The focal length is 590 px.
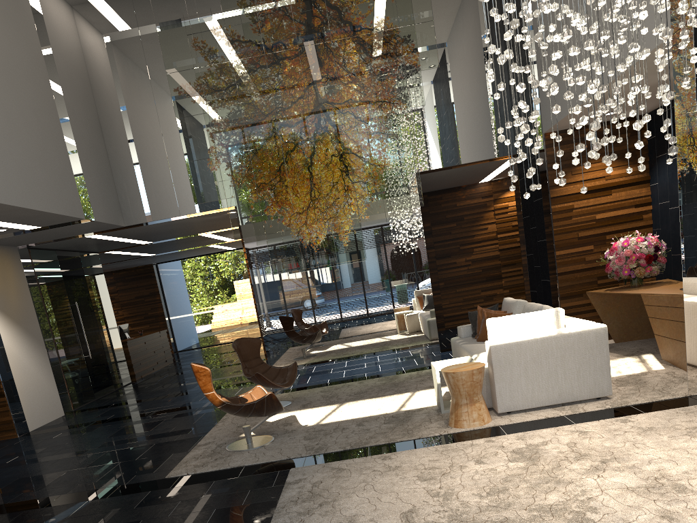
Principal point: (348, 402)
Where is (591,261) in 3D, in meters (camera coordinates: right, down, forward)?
(3.25, -1.89, 7.85)

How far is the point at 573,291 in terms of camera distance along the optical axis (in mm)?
7917

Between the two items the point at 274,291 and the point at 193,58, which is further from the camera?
the point at 274,291

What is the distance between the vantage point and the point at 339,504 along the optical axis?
3938 millimetres

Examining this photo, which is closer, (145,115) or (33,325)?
(145,115)

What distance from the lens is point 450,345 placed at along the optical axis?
10138 millimetres

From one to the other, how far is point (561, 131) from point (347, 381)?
4.29 m

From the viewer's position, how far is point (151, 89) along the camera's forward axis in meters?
8.78

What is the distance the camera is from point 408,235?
9153 mm

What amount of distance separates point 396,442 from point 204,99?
577cm

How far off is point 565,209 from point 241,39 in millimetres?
4830

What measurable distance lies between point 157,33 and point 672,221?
7.07 metres

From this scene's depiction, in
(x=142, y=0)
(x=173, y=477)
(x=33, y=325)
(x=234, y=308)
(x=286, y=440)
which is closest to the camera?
(x=173, y=477)

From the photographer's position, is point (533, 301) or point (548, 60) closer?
point (548, 60)

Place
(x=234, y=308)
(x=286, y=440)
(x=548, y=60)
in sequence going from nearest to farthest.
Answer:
(x=286, y=440) < (x=548, y=60) < (x=234, y=308)

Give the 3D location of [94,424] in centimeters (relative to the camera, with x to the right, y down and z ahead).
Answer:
(-371, 32, 857)

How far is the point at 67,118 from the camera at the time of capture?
7.85 meters

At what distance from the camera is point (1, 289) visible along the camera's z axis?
8779mm

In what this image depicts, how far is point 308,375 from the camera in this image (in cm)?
961

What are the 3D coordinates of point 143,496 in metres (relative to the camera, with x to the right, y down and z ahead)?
(-1.70, 0.78, 4.88)

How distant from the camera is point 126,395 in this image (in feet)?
36.1

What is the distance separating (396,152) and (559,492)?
6021 mm

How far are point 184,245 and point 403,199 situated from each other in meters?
7.53
